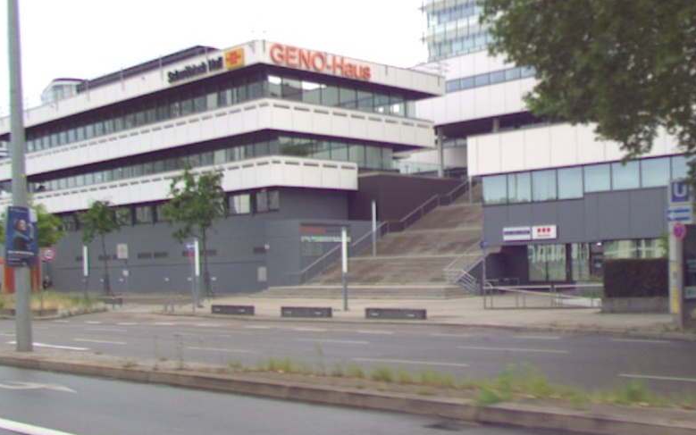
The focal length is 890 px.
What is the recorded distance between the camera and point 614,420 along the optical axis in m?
7.90

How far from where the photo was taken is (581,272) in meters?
50.4

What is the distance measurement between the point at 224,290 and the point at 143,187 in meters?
12.8

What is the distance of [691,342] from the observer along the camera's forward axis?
1981 cm

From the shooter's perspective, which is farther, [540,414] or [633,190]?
[633,190]

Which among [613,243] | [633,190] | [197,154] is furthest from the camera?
[197,154]

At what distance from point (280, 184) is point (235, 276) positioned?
9.52 m

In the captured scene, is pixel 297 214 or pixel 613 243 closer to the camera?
pixel 613 243

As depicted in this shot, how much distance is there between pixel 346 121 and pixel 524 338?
45.6 m

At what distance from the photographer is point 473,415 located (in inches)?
349

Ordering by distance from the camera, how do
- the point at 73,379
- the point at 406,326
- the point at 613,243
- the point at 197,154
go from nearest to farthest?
the point at 73,379 → the point at 406,326 → the point at 613,243 → the point at 197,154

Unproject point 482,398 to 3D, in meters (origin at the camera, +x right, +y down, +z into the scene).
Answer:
(1.42, 1.85, 9.16)

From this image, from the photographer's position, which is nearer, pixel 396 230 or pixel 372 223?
pixel 372 223

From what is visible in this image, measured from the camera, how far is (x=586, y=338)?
904 inches

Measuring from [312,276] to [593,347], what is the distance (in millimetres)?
43910

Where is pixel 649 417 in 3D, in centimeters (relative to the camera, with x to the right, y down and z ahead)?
(280, 180, 793)

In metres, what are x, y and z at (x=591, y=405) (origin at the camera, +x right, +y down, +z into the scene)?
(2.48, 1.86, 8.77)

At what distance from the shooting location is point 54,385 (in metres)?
14.1

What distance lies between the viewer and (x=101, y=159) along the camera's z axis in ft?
267

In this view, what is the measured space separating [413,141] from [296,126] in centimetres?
1203

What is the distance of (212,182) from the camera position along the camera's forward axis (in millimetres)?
64318

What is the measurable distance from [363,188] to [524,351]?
165 feet

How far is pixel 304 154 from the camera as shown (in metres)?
79.7
